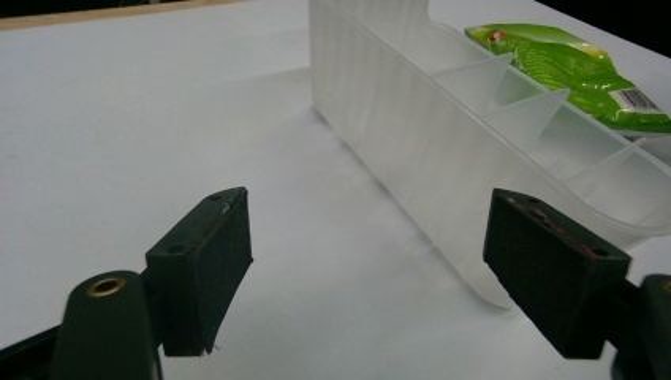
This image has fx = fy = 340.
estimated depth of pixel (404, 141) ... 19.7 centimeters
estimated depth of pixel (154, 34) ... 33.2 centimeters
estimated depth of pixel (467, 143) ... 15.6 centimeters
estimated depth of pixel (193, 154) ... 23.6 centimeters
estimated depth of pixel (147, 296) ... 6.4 centimeters
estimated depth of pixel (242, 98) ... 28.2 centimeters
